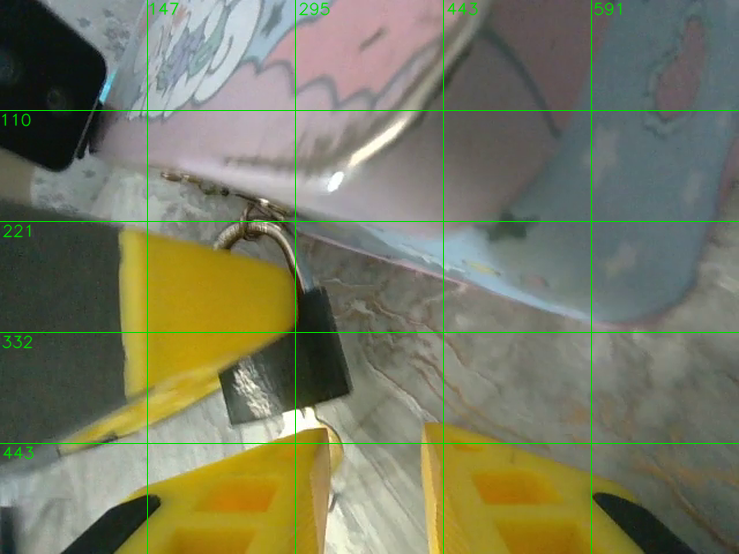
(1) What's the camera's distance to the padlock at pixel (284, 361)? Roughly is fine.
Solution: 4 inches
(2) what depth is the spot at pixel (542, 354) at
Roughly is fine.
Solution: 4 inches
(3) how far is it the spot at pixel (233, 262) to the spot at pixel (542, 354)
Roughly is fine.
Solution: 3 inches
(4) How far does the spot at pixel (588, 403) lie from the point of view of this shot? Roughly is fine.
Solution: 3 inches
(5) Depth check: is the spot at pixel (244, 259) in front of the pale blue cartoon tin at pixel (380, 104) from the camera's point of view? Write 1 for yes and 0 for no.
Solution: 0
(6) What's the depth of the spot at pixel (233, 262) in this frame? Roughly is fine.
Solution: 4 inches
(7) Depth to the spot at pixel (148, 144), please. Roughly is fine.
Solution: 4 inches
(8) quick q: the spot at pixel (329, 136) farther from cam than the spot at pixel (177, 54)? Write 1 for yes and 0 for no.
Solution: 0
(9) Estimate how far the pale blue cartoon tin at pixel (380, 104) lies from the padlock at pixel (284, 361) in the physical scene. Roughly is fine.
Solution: 3 inches
